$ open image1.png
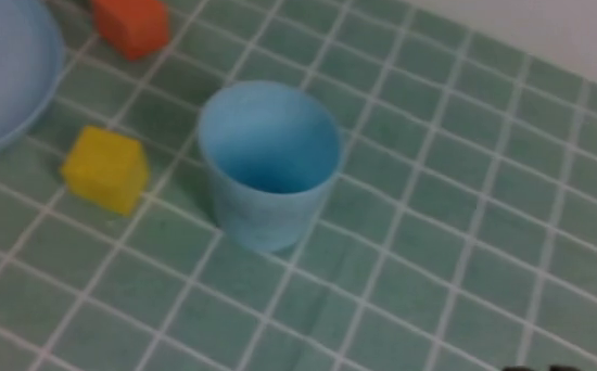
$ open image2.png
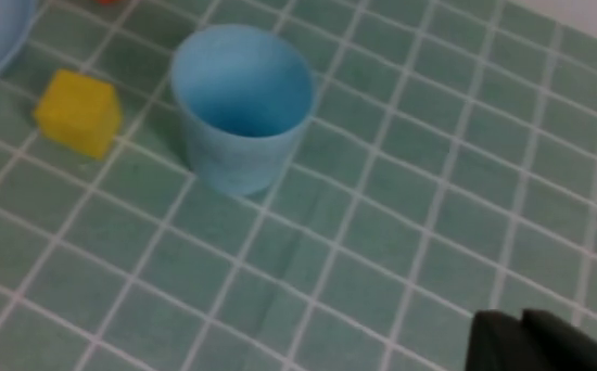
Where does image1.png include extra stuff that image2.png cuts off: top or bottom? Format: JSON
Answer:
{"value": "top"}
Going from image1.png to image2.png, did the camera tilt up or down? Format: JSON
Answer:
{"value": "down"}
